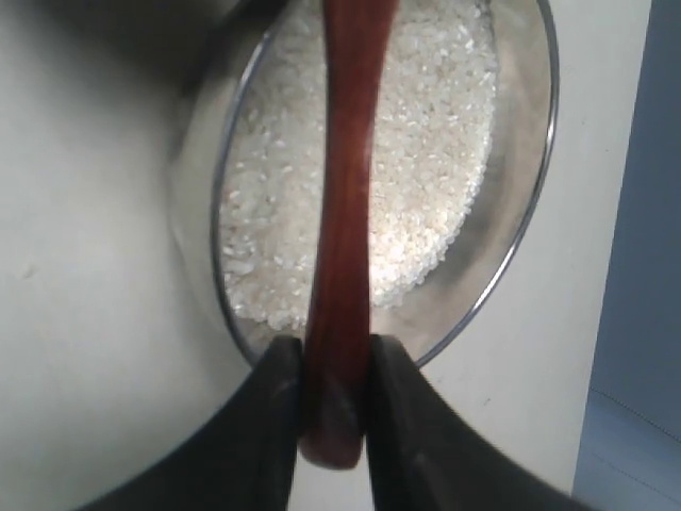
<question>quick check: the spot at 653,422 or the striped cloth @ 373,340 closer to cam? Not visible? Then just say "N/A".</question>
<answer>N/A</answer>
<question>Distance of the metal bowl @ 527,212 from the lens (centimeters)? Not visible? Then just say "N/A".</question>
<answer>19.7</answer>
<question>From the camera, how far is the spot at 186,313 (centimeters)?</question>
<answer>19.0</answer>
